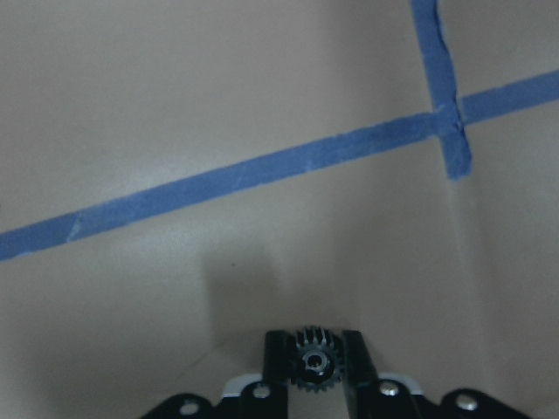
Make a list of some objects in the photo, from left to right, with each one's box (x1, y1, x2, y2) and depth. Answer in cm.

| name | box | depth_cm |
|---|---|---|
| blue tape | [0, 113, 437, 261] | 14.4 |
| blue tape | [411, 0, 472, 180] | 14.0 |
| blue tape | [460, 71, 559, 125] | 14.2 |

